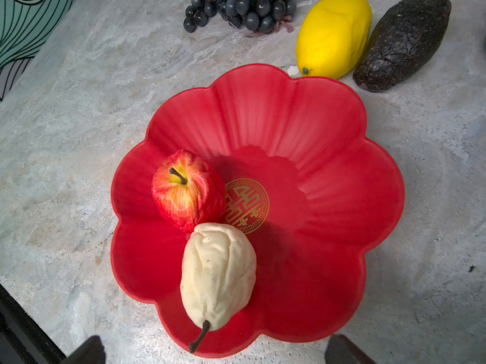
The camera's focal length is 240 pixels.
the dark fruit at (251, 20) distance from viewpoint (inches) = 12.1
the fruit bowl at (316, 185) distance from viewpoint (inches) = 9.2
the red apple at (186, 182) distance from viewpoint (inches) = 8.2
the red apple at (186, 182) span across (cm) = 7.0
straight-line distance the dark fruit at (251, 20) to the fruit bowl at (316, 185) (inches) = 8.8
